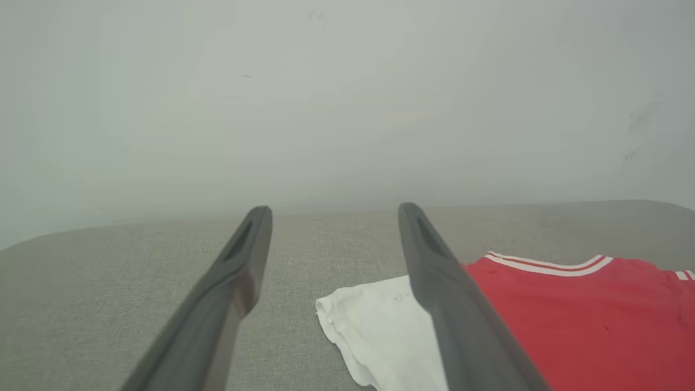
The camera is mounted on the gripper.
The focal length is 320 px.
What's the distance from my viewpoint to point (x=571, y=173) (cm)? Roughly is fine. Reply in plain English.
Point (x=571, y=173) is at a depth of 71 cm.

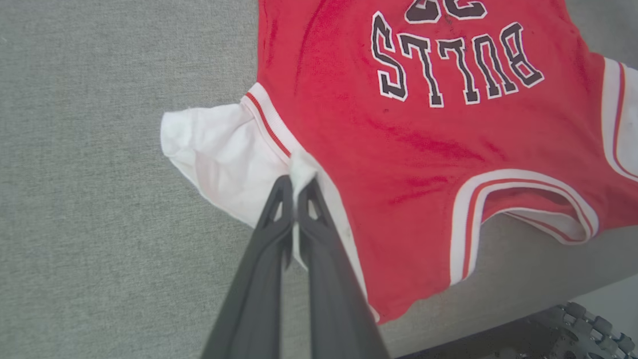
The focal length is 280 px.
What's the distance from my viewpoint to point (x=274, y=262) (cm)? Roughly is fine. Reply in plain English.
Point (x=274, y=262) is at a depth of 7 cm.

